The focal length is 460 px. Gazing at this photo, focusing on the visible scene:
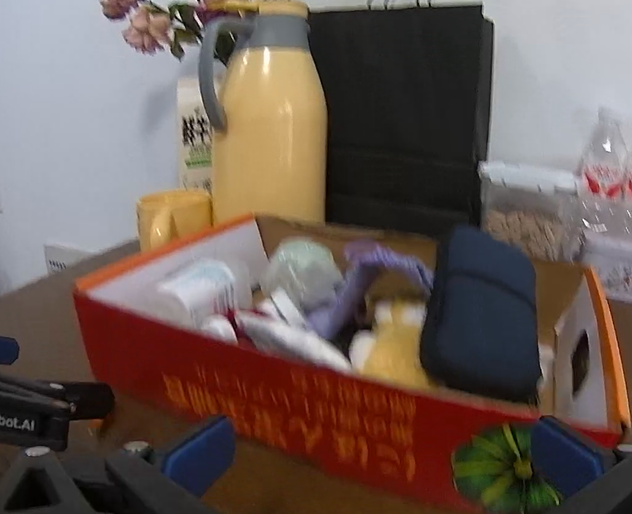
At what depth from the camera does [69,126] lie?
106.1 cm

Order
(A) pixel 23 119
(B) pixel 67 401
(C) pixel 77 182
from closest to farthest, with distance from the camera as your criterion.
(B) pixel 67 401 → (C) pixel 77 182 → (A) pixel 23 119

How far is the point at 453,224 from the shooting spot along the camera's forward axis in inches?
21.47

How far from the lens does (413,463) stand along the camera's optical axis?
0.19m

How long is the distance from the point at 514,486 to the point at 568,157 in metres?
0.53

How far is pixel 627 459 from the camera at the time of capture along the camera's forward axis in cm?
6.8

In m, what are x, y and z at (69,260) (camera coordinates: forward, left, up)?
(1.187, 0.716, 0.008)

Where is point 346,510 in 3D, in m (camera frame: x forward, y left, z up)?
(0.195, -0.011, -0.121)

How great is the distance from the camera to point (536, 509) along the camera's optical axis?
164mm

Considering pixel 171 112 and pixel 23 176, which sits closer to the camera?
pixel 171 112

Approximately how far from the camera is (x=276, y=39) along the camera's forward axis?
1.573ft

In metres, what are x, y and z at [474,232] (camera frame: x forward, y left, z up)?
(0.309, -0.111, 0.019)

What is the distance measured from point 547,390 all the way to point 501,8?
1.747ft

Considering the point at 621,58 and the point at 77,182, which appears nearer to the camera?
the point at 621,58

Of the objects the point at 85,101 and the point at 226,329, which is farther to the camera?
the point at 85,101

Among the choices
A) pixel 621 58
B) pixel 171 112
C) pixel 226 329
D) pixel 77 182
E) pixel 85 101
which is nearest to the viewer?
pixel 226 329

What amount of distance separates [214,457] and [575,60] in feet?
2.10

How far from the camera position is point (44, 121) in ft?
3.68

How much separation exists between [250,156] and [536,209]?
326mm

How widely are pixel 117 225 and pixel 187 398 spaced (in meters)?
0.91

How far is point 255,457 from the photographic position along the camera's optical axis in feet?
0.76

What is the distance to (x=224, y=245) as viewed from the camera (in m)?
0.42

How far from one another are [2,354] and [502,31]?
2.210ft
